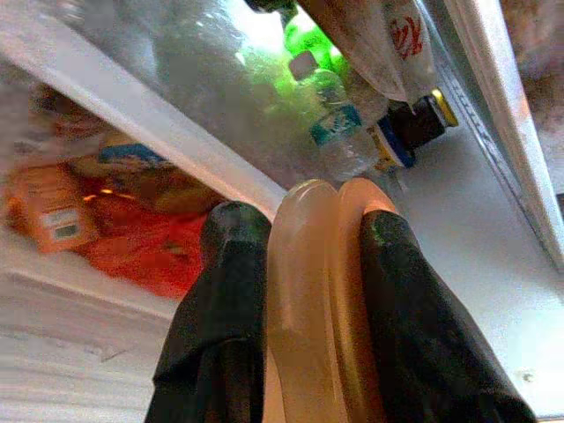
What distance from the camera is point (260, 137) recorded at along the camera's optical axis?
33.0 centimetres

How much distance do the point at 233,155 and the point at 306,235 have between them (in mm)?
193

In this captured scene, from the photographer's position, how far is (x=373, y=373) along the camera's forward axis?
60mm

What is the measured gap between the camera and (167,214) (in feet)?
1.29

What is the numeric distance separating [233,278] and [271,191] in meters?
0.22

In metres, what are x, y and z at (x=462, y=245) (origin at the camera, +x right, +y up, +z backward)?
(0.242, -0.048, -0.491)

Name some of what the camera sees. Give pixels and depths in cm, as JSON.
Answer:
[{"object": "bag", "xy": [406, 40], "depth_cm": 41.2}]

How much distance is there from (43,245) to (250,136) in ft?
0.73

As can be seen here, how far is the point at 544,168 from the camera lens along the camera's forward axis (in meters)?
0.22

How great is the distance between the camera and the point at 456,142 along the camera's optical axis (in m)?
0.55

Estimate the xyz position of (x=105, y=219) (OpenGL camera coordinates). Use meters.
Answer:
(-0.192, -0.010, -0.382)

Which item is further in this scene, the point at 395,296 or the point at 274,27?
the point at 274,27

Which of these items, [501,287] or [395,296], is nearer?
[395,296]

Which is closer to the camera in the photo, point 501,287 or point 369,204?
point 369,204

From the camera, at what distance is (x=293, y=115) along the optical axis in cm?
39.2

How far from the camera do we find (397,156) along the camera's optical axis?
0.56m

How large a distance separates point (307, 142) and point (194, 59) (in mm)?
145

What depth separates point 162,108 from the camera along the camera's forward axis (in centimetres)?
22.4
